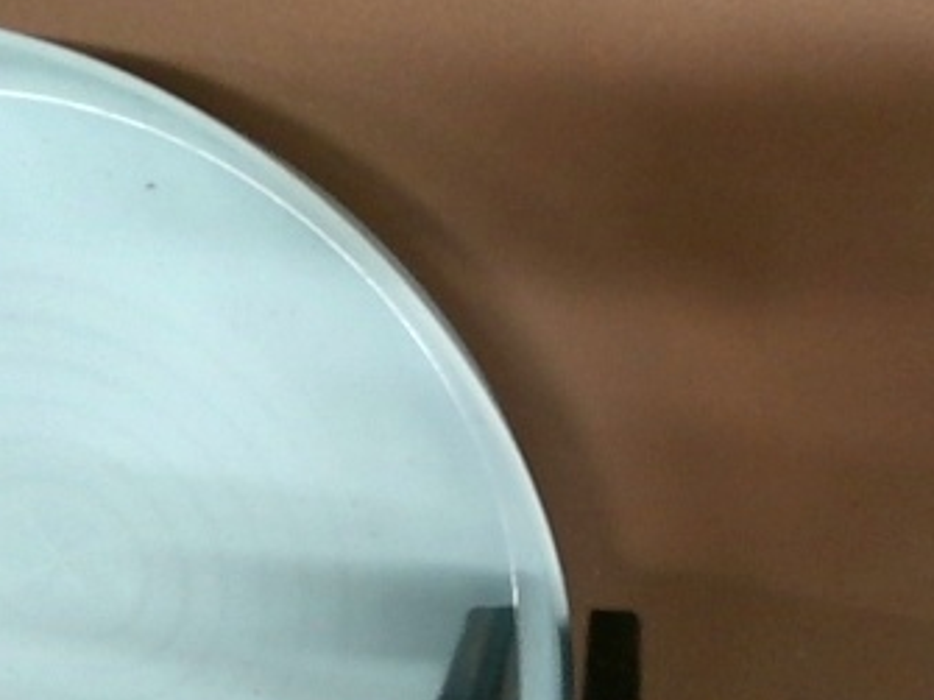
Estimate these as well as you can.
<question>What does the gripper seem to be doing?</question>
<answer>Gripping a plate by its rim</answer>
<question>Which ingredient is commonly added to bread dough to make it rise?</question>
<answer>Yeast</answer>
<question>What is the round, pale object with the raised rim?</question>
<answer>It looks like a plate or shallow dish.</answer>
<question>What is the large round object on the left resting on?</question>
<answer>It is resting on a plain brown surface.</answer>
<question>If I want the fingers aimed exactly at the pale blue plate at column 65, row 508, how do I shift them without going forward? Use a full sentence.</question>
<answer>Depth aside, aligning with the pale blue plate at column 65, row 508 needs a move of 8.3cm to the left and 2.1cm up.</answer>
